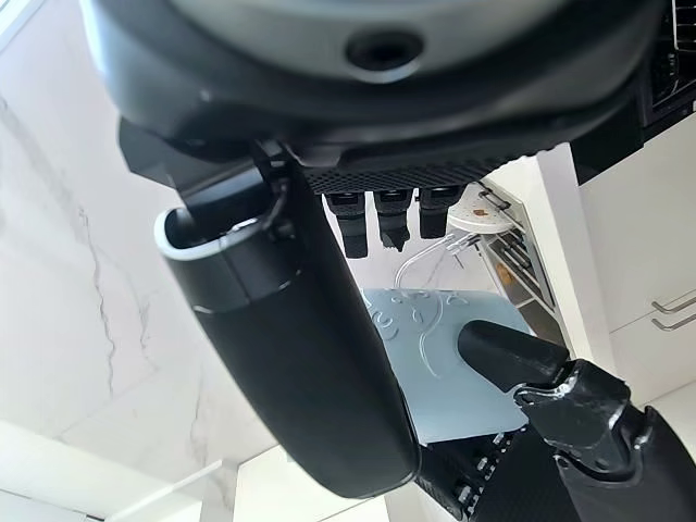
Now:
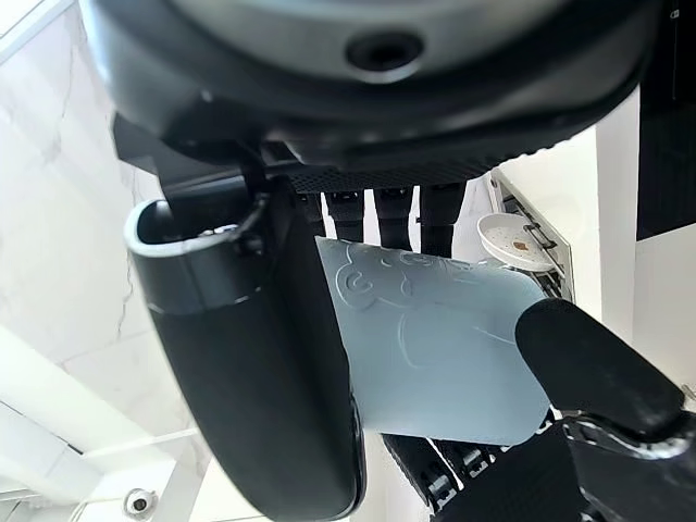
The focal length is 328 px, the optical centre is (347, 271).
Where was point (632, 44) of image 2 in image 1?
on the gripper
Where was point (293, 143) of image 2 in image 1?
on the gripper
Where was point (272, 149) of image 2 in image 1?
on the gripper
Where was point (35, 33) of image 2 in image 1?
out of view
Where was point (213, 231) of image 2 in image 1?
moved
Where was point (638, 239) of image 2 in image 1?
[579, 184]
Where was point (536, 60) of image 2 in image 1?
on the gripper
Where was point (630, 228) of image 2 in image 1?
[569, 177]
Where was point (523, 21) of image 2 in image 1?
on the gripper
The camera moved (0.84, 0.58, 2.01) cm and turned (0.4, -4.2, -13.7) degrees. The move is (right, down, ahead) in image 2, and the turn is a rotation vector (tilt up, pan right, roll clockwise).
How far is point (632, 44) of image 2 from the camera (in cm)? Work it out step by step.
Same point in image 1: it moves with the camera, so can't triangulate
Depth by eye ~ 4.7 cm
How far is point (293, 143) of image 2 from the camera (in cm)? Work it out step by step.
Same point in image 1: it moves with the camera, so can't triangulate
Depth by eye ~ 5.5 cm
